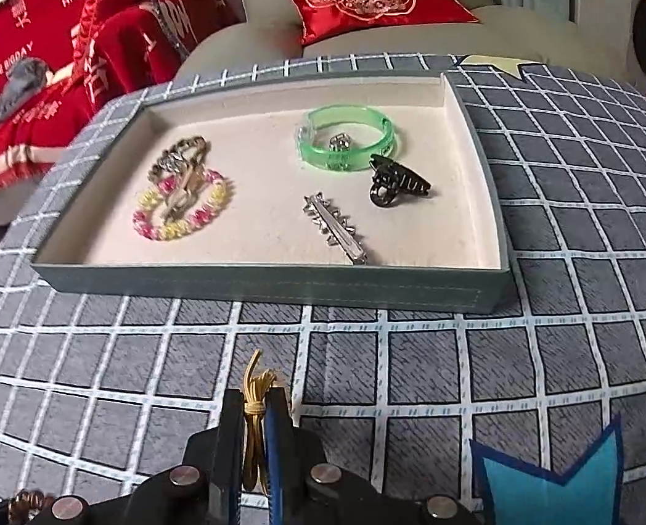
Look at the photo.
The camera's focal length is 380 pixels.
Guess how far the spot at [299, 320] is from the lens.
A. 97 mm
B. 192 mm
B
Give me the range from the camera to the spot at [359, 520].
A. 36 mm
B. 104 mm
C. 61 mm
C
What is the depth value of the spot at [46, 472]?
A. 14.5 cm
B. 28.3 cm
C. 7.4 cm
A
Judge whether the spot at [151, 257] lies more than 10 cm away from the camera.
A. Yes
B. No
A
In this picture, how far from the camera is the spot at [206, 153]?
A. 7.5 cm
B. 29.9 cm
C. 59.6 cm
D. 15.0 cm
B
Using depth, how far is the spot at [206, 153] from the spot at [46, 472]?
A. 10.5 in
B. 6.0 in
A
